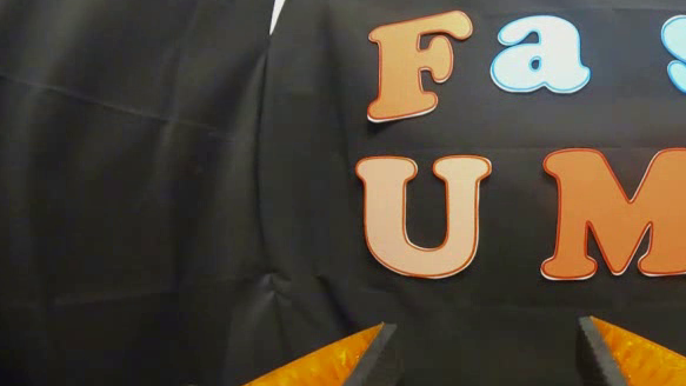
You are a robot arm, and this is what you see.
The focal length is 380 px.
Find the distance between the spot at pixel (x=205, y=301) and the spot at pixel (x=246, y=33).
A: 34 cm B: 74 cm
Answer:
B
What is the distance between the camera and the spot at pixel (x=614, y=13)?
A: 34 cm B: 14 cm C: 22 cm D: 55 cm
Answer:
D
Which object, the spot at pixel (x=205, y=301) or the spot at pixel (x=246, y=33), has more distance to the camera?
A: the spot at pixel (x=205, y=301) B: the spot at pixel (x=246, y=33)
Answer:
B
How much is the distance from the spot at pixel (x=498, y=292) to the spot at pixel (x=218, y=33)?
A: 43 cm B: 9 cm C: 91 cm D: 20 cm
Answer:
C
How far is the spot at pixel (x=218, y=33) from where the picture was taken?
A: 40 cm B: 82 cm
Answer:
B
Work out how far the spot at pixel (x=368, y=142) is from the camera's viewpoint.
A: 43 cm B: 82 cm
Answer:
B
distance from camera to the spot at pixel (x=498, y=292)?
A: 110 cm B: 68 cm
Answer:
B
